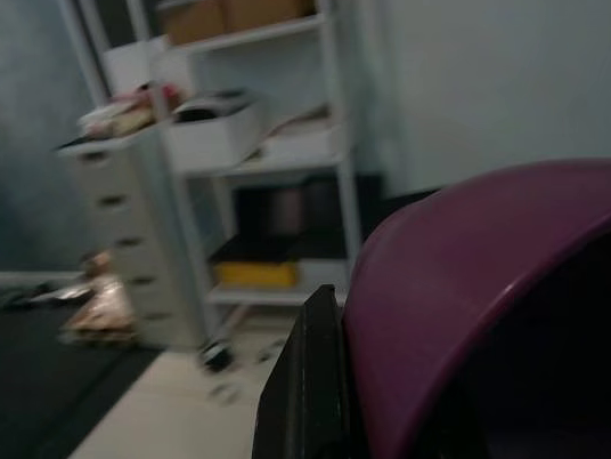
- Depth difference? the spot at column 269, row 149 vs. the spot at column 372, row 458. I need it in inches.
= 46.3
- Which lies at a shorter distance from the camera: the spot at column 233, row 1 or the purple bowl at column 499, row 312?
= purple bowl at column 499, row 312
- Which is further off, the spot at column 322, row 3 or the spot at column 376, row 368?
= spot at column 322, row 3
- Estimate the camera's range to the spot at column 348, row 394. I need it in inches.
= 2.8
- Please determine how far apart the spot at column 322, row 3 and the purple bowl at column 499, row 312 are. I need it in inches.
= 45.6
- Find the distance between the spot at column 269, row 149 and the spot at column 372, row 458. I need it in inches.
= 47.5
